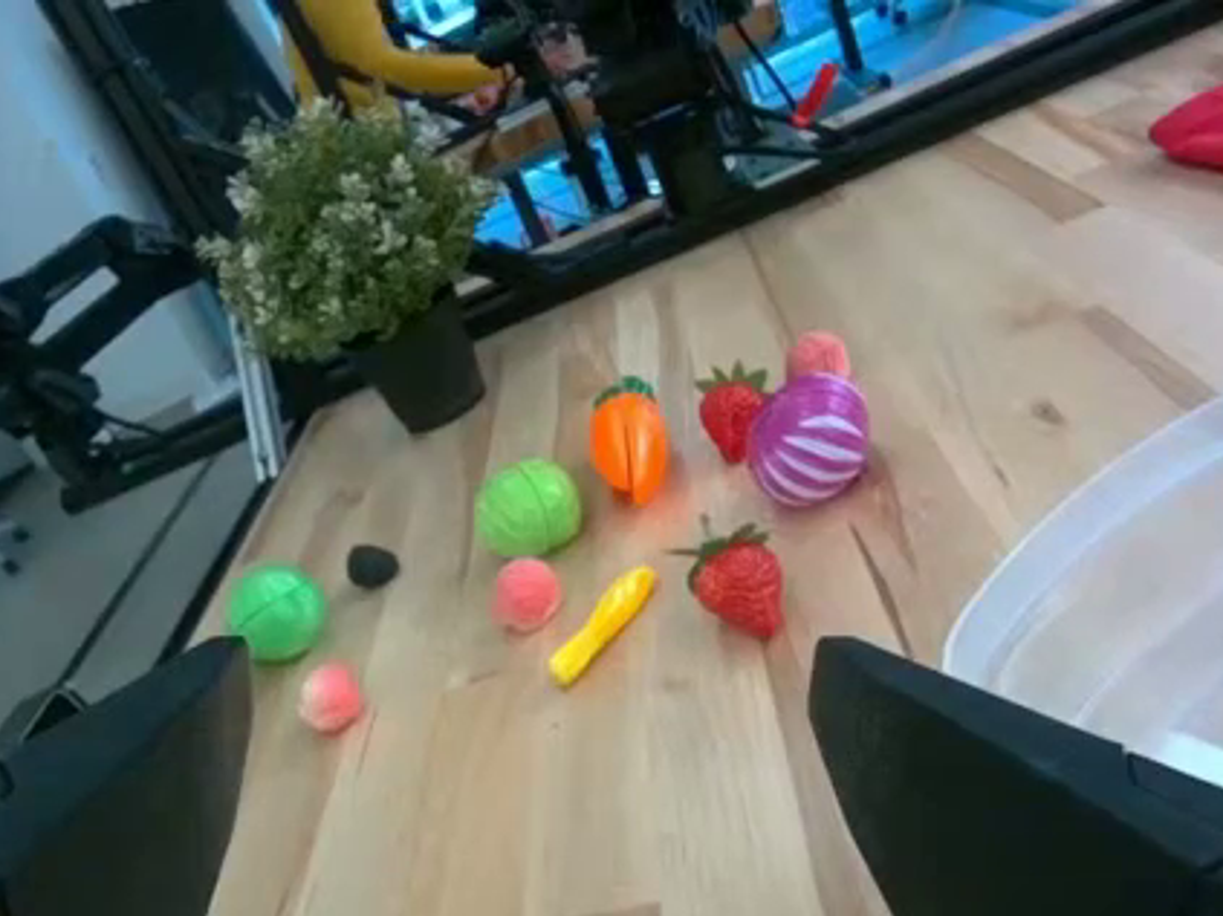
- The magenta striped ball located at (810,423) and the strawberry located at (735,391): distance? Answer in centimetres. Format: JSON
- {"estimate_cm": 8.2}
- Work out which of the strawberry located at (735,391) and the magenta striped ball is closer to the camera. Format: JSON
- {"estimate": "magenta striped ball"}
- Check whether the width of the magenta striped ball is under 10 cm. Format: JSON
- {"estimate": true}
